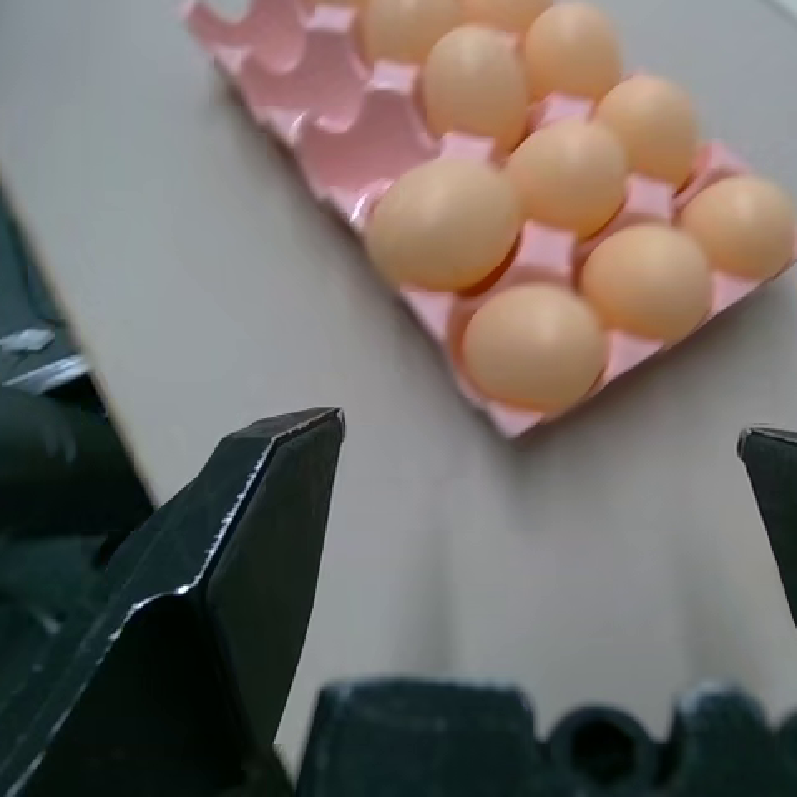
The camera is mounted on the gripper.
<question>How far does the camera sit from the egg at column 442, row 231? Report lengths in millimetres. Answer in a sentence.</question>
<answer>Looking through the camera, the egg at column 442, row 231 is about 188mm away.</answer>
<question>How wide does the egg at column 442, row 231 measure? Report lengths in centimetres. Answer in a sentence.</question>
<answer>The true width of the egg at column 442, row 231 is 4.6cm.</answer>
